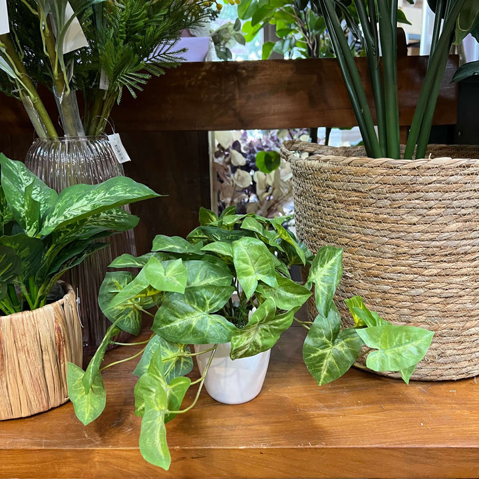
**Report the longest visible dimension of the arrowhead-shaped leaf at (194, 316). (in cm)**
About 9.7 centimetres

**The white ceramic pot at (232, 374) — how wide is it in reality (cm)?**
About 8.8 centimetres

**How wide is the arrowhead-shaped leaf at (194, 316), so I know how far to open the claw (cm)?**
About 6.7 centimetres

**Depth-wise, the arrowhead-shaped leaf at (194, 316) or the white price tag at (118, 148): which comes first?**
The arrowhead-shaped leaf

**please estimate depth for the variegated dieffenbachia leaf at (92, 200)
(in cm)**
About 90.1 centimetres

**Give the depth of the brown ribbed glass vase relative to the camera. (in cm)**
About 103.6 centimetres

